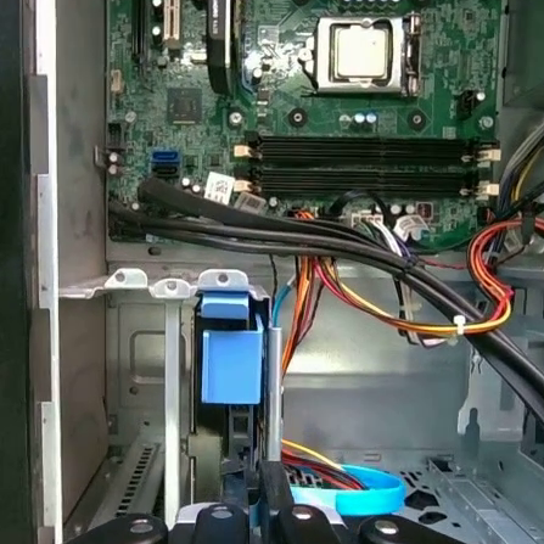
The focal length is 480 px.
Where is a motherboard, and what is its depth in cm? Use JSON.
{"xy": [321, 76], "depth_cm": 29.6}
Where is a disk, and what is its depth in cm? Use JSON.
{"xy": [231, 360], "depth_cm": 17.1}
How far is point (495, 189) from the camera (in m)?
0.286
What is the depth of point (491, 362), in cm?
23.1
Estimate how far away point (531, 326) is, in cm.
26.5
